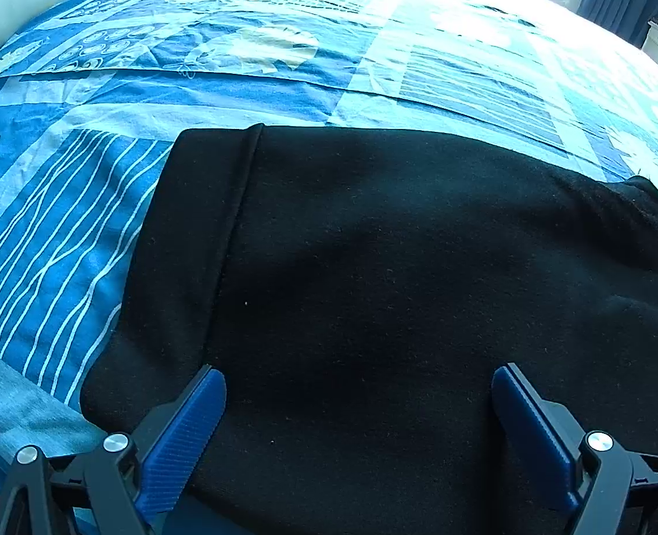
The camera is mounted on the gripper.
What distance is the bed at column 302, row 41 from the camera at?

approximately 312 mm

